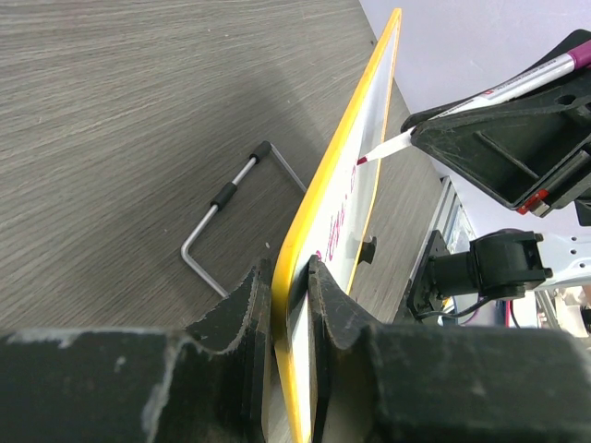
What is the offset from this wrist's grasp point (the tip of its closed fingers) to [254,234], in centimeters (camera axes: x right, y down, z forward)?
(-3.2, -0.9, 16.0)

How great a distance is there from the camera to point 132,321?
0.215 m

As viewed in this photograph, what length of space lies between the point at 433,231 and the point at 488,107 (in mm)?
447

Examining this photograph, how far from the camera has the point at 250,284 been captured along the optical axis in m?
0.109

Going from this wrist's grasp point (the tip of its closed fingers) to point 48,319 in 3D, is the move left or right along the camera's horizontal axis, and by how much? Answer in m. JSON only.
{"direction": "left", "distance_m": 0.124}

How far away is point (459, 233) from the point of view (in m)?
0.737

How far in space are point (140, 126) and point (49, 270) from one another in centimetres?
11.5

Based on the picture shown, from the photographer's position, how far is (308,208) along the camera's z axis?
0.132 m

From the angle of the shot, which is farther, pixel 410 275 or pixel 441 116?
pixel 410 275

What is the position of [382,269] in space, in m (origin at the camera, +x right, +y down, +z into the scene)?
(0.110, 0.059, 0.463)

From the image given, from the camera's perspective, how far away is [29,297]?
18.1cm

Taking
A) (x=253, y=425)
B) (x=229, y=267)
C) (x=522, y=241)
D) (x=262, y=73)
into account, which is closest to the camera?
(x=253, y=425)

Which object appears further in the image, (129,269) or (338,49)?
(338,49)

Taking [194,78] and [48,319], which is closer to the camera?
[48,319]

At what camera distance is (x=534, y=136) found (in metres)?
0.205

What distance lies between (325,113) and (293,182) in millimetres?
136

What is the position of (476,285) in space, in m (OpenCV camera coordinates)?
(0.245, 0.085, 0.491)

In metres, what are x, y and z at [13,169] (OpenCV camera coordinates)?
(-0.151, -0.029, 0.191)

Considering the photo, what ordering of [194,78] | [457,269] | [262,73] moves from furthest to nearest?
[457,269] → [262,73] → [194,78]

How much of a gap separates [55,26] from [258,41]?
8.13 inches

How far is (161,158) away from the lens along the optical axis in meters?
0.261

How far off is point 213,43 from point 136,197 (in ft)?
0.593

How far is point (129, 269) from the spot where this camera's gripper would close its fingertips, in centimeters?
12.4

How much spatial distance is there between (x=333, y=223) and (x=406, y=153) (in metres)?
0.509

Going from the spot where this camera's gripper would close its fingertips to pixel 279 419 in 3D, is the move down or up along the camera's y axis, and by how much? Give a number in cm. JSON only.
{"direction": "down", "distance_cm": 13.3}

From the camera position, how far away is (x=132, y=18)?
0.273 metres

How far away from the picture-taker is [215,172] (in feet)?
0.970
